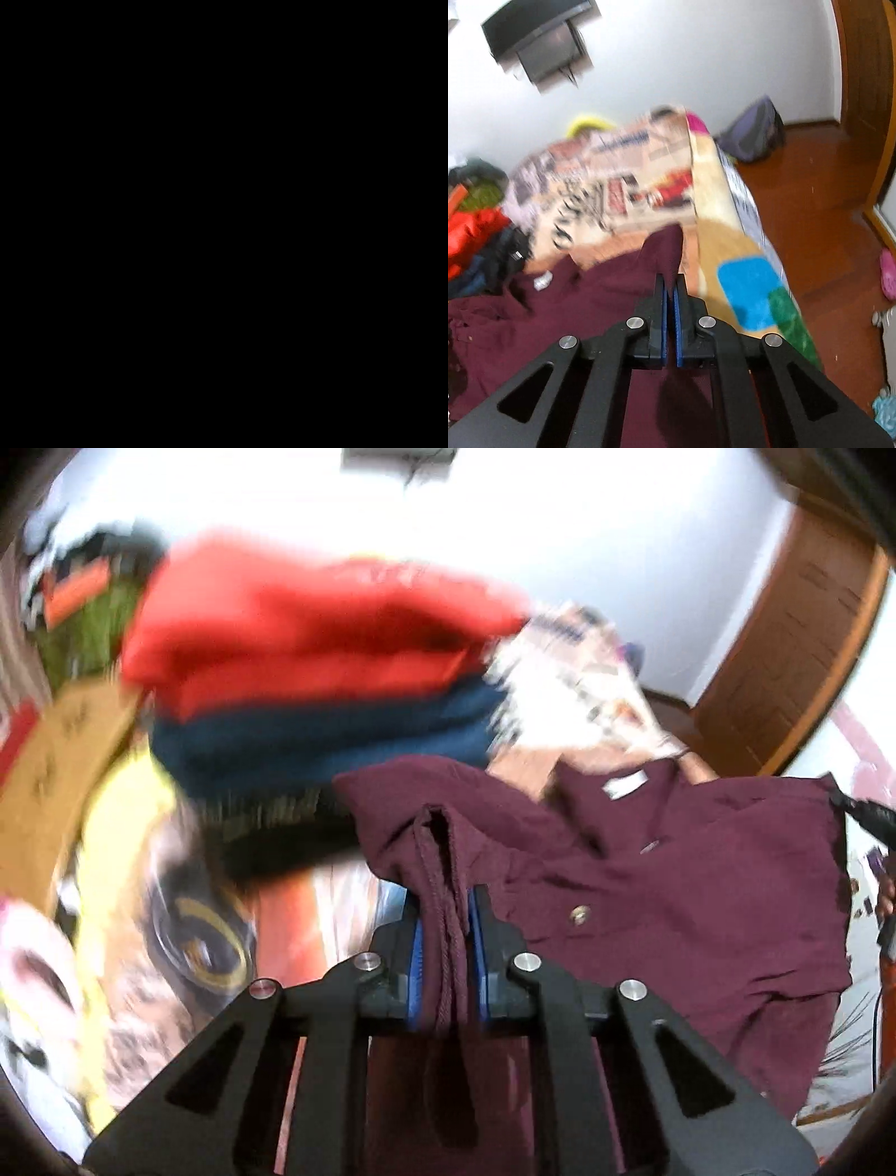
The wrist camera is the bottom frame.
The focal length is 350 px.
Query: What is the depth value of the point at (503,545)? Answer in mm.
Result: ~1097 mm
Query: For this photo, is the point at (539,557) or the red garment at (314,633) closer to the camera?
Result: The red garment at (314,633)
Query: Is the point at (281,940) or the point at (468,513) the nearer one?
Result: The point at (281,940)
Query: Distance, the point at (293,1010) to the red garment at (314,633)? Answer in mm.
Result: ~148 mm
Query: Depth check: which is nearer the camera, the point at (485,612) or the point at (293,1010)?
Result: The point at (293,1010)
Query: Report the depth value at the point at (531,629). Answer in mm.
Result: ~616 mm
